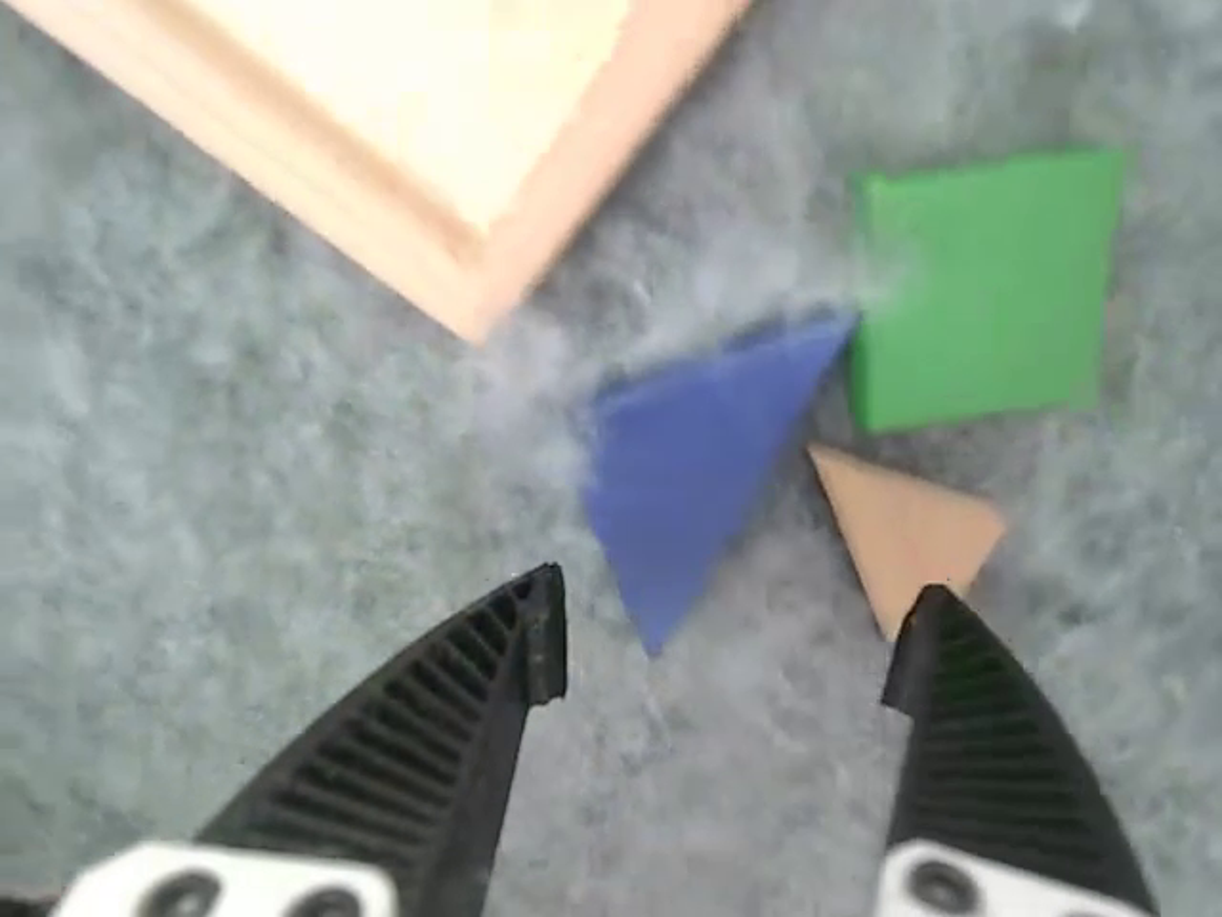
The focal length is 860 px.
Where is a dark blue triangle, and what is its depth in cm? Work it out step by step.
Pixel: (695, 459)
Endpoints: (604, 388), (761, 490)
Span in pixels = √((761 − 604)² + (490 − 388)²) = 187 px
Real span ≈ 2.9 cm
Distance from the camera = focal length × real span ÷ span in pixels = 860 × 2.9 ÷ 187 = 13.3 cm
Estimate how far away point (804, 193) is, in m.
0.125
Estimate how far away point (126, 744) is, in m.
0.165
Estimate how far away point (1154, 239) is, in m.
0.127
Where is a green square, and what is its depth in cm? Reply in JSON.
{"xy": [986, 287], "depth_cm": 12.1}
